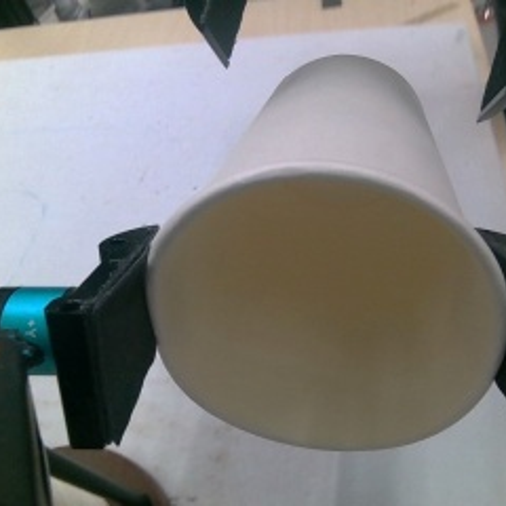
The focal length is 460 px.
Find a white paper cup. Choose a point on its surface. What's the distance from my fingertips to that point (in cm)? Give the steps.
Where the fingertips would meet: at (309, 283), depth ≈ 11.4 cm
White paper cup: at (329, 300), depth ≈ 8.7 cm
Ahead = object depth - fingertip depth = 8.7 - 11.4 = -2.7 cm
Right of the fingertips ≈ 0.2 cm
Down from the fingertips ≈ 0.2 cm
Total distance = √(ahead² + right² + down²) = √((-2.7)² + 0.2² + 0.2²) = 2.7 cm
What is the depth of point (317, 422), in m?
0.098
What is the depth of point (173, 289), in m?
0.089
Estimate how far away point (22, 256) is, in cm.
30.1
